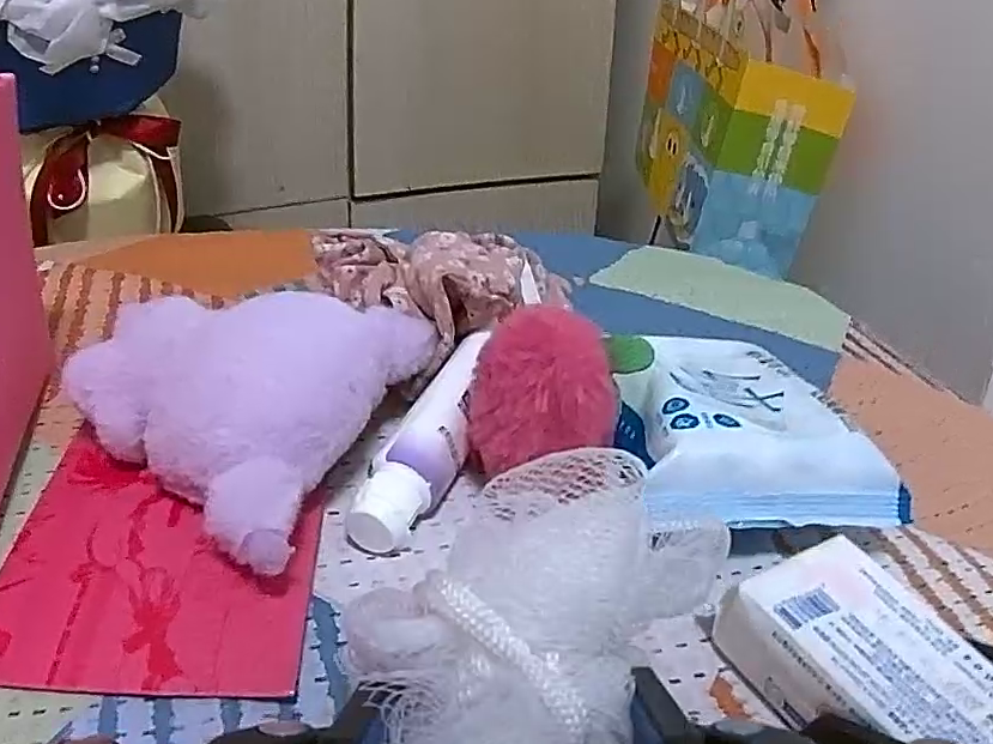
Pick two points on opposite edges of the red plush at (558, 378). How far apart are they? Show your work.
True size: about 3.9 cm
Opposite edges: (467, 402), (608, 366)
Size in the image = sqrt((608 - 467)^2 + (402 - 366)^2) = 146 px
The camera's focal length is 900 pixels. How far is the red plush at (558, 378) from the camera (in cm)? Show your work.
Distance from the camera = focal length * true size / size in the image = 900 * 3.9 / 146 = 24.0 cm
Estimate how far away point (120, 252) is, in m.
0.437
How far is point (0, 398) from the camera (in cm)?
24.2
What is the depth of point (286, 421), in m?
0.219
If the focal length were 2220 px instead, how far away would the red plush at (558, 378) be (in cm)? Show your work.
Distance from the camera = focal length * true size / size in the image = 2220 * 3.9 / 146 = 59.3 cm
